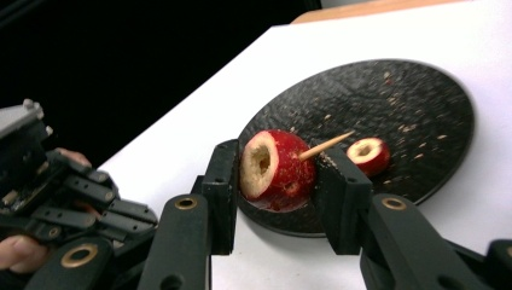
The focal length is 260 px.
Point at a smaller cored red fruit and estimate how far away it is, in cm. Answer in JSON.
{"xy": [368, 154], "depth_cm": 18.5}
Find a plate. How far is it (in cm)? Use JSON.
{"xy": [395, 99], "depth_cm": 23.1}
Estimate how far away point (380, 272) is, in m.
0.063
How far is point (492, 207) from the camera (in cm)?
15.1
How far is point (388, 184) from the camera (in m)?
0.176
